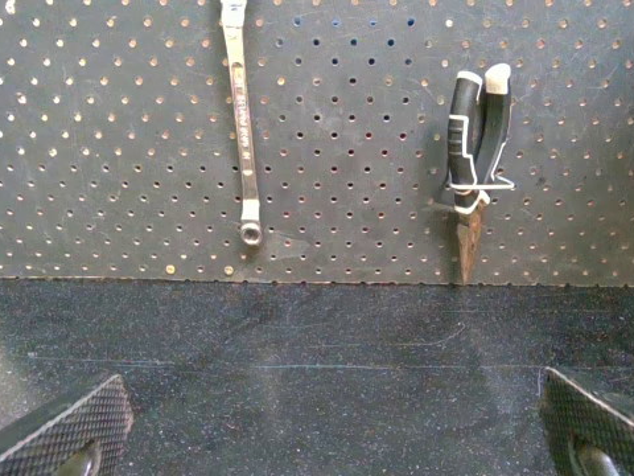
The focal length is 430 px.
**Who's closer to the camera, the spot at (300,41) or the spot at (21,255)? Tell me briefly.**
The spot at (300,41) is the nearer one.

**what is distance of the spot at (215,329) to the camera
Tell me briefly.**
Close to 0.334 m.

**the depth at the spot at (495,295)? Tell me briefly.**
Approximately 0.362 m.

